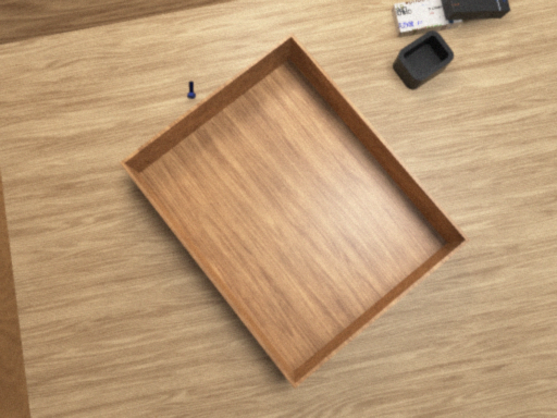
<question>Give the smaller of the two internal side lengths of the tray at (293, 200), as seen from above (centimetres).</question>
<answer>30.7 centimetres.</answer>
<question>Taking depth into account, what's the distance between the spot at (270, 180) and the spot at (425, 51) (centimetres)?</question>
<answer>33.2 centimetres.</answer>
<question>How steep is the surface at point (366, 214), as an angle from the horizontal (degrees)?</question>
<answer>0°.</answer>
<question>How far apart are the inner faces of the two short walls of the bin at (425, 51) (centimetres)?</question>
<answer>6.2 centimetres.</answer>
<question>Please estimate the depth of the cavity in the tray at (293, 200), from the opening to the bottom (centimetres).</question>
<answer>7.1 centimetres.</answer>
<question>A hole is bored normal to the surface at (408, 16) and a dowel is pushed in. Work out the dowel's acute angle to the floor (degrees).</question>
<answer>90°.</answer>
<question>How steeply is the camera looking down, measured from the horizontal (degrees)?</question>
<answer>82°.</answer>
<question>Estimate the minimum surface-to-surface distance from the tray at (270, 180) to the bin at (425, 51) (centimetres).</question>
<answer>11.4 centimetres.</answer>
